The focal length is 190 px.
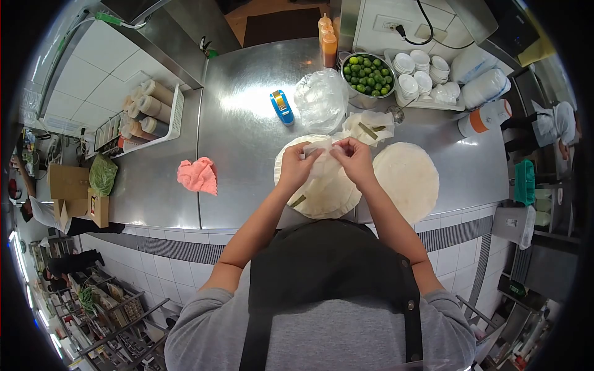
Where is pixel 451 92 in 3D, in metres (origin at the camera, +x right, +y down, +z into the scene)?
(0.564, -0.342, 0.461)

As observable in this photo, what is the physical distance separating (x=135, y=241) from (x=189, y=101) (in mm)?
2195

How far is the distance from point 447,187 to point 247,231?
0.683 meters

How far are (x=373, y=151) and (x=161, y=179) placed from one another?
83.4cm

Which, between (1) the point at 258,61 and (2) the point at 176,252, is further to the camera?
(2) the point at 176,252

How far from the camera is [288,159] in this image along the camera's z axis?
397mm

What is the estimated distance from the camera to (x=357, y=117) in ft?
1.871

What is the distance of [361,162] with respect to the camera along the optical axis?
0.399 meters

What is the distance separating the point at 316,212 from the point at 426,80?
60.7cm

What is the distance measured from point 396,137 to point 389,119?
0.074m

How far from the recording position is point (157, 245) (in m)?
1.670

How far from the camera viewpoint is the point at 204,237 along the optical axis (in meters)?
1.569

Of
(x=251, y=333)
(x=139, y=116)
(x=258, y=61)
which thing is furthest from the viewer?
(x=258, y=61)

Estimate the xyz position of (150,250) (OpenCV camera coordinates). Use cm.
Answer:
(-176.4, 76.7, 168.4)

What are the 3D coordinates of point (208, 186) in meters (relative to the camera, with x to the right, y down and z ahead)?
(-0.317, 0.002, 0.630)

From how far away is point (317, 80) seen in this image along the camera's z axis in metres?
0.582

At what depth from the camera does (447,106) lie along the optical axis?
492 mm

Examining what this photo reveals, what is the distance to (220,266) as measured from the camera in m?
0.360

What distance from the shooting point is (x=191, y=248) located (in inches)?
63.83

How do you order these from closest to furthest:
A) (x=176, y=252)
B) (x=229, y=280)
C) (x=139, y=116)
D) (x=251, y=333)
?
(x=251, y=333) → (x=229, y=280) → (x=139, y=116) → (x=176, y=252)

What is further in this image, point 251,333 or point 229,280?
point 229,280

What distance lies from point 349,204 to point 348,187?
52 millimetres

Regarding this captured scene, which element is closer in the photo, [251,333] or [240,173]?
[251,333]
